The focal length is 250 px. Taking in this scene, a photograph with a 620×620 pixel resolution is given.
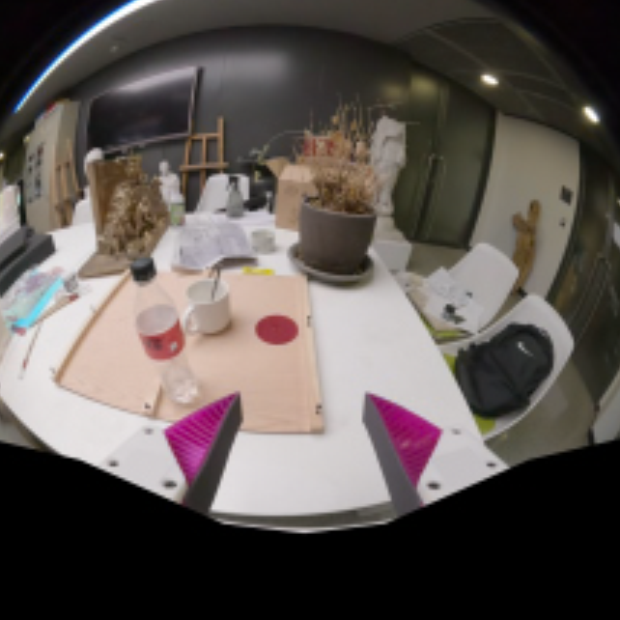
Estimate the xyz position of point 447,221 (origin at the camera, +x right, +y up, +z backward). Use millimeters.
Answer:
(2089, 1319, -3250)

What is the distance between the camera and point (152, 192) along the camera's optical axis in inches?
32.70

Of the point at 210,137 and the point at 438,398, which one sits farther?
the point at 210,137

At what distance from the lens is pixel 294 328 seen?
538 mm

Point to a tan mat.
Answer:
(198,352)

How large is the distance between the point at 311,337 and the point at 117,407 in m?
0.40

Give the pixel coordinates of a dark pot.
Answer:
(337, 236)

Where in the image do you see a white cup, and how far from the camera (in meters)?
[207,305], 0.438 meters

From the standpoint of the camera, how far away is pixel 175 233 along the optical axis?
0.92 metres

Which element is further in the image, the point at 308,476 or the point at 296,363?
the point at 296,363

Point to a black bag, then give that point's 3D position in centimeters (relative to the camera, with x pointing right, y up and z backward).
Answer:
[505,366], at (70.3, -20.9, -68.4)

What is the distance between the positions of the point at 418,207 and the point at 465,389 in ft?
9.74

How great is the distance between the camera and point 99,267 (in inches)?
23.54

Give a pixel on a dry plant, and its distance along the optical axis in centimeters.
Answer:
(343, 160), 61.6 centimeters

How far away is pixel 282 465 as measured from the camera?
310mm

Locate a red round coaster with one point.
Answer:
(276,328)

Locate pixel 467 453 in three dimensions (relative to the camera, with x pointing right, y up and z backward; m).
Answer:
(0.064, -0.059, -0.074)

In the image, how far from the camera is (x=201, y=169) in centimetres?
217.5

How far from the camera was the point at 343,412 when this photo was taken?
393 millimetres

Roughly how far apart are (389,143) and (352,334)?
6.963 ft

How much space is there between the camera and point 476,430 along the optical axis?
363mm

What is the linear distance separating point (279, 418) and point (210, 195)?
6.334ft

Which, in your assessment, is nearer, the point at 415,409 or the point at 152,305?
the point at 152,305
